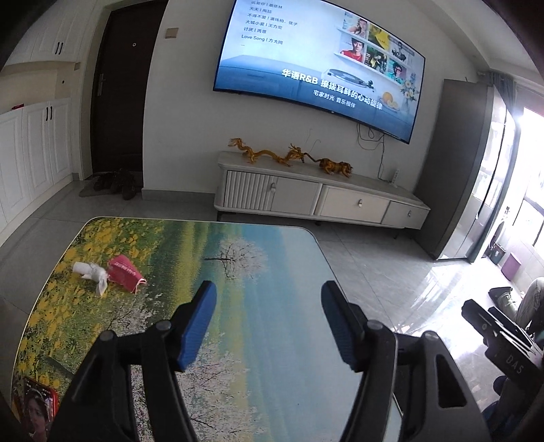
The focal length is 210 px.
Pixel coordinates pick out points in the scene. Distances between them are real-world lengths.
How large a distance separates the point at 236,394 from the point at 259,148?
1.34m

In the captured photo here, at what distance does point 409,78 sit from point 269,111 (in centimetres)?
119.1

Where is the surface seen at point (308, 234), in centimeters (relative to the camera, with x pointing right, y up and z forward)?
(9.7, -1.4, 51.2)

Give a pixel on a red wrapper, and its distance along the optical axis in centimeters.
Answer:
(124, 274), 26.4 centimeters

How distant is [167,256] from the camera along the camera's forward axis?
358 millimetres

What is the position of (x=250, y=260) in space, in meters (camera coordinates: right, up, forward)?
(-0.036, -0.060, 0.397)

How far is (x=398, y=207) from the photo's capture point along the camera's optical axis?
1432 millimetres

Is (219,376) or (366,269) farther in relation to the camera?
(366,269)

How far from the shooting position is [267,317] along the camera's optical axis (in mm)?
294

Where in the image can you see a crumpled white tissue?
(90,274)

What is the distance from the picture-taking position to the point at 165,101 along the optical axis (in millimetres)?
1051

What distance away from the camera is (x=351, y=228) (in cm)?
161.8

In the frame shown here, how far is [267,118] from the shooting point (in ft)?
3.98

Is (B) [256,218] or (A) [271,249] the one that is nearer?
(A) [271,249]

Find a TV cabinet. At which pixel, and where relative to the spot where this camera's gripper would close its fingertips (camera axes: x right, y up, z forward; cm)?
(319, 200), offset (32.3, 21.6, 117.9)

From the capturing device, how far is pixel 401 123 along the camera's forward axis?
125.3cm

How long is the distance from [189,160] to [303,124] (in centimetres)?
80.8

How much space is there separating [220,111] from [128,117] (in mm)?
1171

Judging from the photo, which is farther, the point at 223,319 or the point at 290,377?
the point at 223,319

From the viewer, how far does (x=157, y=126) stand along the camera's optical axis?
3.719 ft

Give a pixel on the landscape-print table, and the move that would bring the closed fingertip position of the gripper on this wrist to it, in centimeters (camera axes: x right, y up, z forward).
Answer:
(258,306), offset (-1.7, -8.6, 17.9)
